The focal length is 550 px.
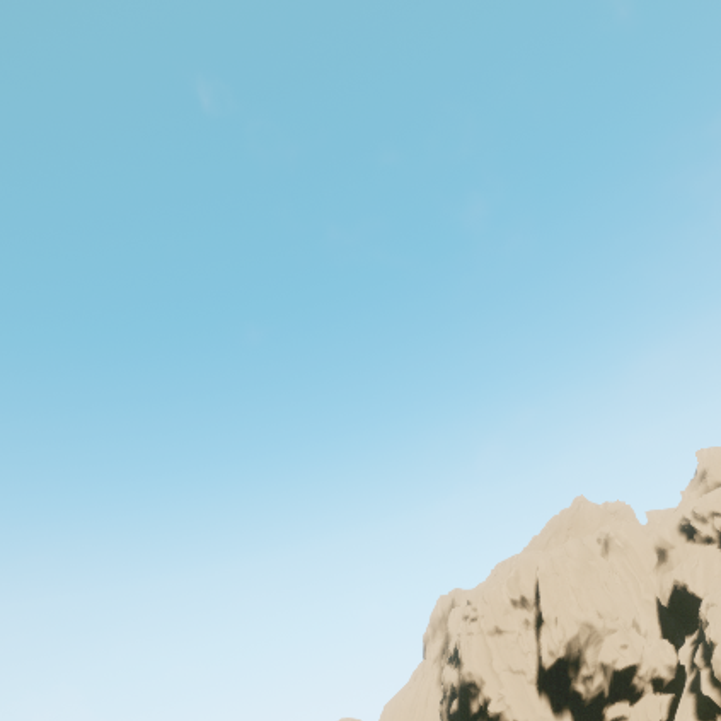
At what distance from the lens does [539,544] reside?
248 ft

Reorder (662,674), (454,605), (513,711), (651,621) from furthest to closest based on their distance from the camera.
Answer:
(454,605) > (651,621) > (662,674) > (513,711)

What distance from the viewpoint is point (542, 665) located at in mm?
52924

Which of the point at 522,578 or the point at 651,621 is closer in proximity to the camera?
the point at 522,578

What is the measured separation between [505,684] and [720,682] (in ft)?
63.1

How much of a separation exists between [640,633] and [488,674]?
63.6ft

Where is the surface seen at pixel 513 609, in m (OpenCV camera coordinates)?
(16.72, 27.39, 56.28)

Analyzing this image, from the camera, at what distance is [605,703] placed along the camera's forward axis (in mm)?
55320

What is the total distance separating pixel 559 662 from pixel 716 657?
1462cm

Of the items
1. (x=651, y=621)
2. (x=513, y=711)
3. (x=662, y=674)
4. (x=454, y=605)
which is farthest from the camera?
(x=454, y=605)

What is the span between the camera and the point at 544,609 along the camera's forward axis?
54.5 meters

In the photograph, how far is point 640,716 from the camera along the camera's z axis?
53593 mm

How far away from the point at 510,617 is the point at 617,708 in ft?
49.0

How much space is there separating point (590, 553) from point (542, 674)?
15.2 metres

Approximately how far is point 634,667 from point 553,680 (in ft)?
31.0

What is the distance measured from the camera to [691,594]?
55.8 metres

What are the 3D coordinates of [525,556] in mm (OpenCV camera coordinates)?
(18899, 22771, 59695)

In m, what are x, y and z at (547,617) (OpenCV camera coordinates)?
(19.65, 27.25, 54.08)

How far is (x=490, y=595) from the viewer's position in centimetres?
5700

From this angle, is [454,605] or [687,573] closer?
[687,573]

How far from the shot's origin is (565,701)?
54.0 meters

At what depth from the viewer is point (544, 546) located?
2908 inches

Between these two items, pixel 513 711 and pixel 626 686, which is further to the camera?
pixel 626 686
